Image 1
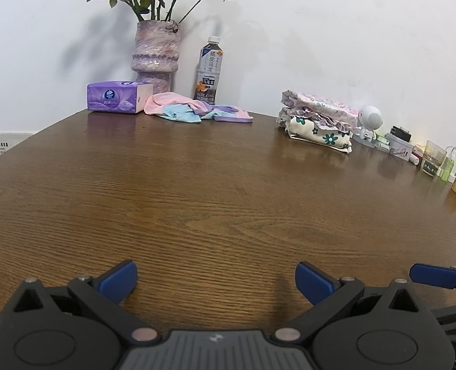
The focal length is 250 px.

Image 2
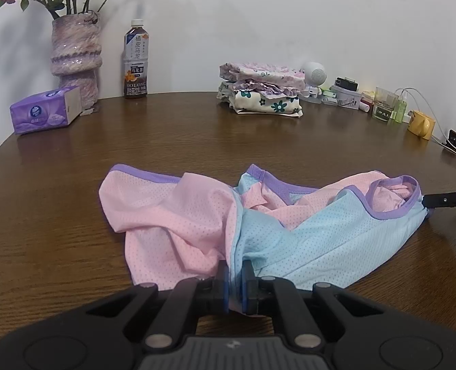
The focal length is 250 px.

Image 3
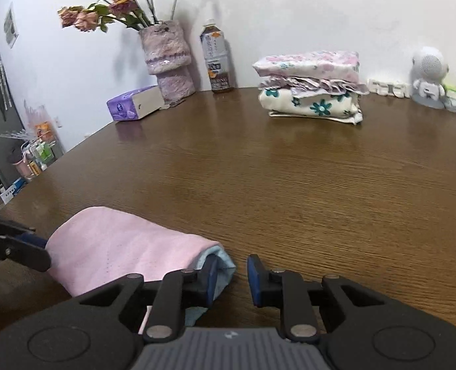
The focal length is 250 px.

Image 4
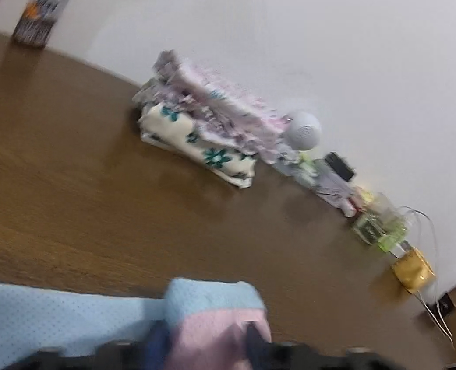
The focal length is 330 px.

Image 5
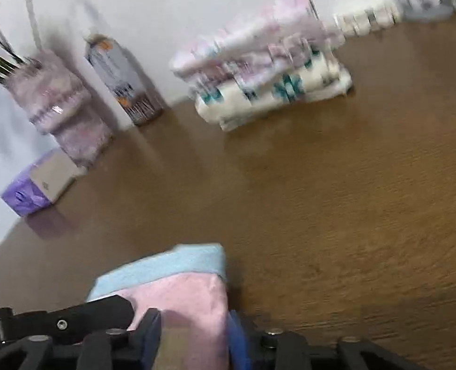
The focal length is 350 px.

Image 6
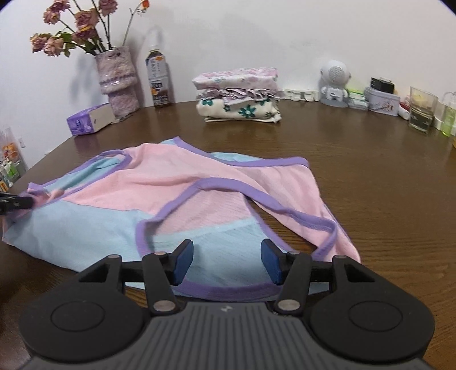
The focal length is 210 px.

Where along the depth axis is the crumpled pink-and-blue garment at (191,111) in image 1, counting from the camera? 0.533 meters
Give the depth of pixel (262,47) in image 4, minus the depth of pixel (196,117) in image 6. 0.109 meters
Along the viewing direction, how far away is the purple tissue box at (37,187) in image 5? 0.545 meters
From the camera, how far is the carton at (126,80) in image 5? 0.600 meters
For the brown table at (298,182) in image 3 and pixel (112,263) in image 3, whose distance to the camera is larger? The brown table at (298,182) in image 3
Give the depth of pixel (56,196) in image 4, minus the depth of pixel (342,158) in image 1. -0.277 meters
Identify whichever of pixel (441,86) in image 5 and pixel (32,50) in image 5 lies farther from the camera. Pixel (32,50) in image 5
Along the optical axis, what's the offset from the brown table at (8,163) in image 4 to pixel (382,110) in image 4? 0.530 meters
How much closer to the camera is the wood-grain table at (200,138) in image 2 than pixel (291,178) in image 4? 0.291 meters
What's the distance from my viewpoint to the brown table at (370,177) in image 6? 0.238 meters
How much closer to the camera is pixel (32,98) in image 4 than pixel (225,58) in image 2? 0.379 meters
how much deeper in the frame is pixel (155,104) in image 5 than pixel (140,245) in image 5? 0.339 meters
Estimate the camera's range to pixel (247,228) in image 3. 0.214 meters
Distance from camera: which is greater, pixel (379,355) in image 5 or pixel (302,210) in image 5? Pixel (302,210) in image 5
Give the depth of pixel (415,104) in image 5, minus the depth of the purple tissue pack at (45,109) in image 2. -0.117 meters
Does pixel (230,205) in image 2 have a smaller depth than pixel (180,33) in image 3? Yes
